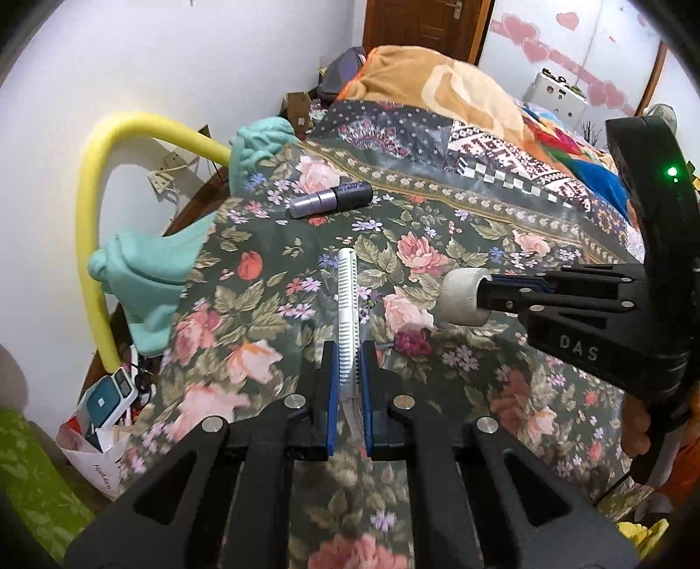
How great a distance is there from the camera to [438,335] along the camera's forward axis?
0.203 metres

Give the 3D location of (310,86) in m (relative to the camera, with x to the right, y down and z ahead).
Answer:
(-0.269, -1.299, 1.430)

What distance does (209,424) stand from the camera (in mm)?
63

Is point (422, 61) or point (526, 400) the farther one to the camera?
point (422, 61)

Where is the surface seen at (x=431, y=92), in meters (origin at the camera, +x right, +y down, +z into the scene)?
(0.130, -0.309, 0.342)

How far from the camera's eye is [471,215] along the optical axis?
29.7cm

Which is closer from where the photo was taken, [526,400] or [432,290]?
[526,400]

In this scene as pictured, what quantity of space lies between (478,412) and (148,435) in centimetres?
24.0

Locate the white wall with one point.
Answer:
(153,66)

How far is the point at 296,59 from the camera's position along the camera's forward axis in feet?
3.657

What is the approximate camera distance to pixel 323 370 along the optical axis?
9.6 centimetres

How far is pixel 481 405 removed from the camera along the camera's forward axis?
0.160 meters

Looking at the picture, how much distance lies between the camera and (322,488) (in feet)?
0.435

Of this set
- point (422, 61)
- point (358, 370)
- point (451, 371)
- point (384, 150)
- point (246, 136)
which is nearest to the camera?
point (358, 370)

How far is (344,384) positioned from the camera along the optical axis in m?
0.117

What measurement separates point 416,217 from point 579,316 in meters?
0.209

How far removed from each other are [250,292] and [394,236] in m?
0.138

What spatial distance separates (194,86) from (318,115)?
0.805 m

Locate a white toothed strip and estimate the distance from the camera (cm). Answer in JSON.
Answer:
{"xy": [348, 307], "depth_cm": 13.3}
